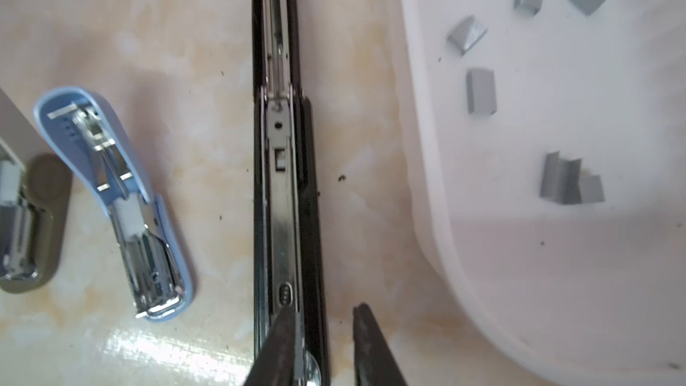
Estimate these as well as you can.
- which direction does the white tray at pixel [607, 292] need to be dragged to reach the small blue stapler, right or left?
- Left.
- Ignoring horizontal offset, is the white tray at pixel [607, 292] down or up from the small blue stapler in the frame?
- Down.
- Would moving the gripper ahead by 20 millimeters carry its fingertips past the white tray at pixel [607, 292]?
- No.
